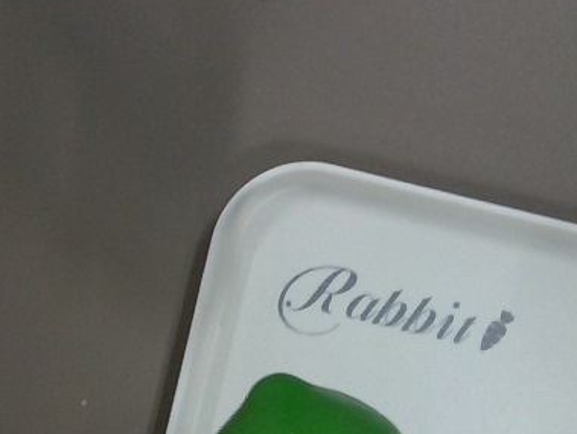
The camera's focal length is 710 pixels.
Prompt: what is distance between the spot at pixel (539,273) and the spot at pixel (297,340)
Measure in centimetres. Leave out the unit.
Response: 9.5

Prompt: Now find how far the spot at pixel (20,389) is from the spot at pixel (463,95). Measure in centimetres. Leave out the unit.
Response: 20.0

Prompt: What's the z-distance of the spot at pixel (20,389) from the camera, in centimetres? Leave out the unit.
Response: 26.5

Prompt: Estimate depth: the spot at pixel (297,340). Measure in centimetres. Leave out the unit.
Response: 26.8

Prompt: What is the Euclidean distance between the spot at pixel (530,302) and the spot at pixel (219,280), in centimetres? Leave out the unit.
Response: 11.8

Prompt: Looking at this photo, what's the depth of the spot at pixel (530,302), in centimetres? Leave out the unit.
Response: 27.1

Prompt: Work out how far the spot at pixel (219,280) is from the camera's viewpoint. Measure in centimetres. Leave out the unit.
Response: 26.0

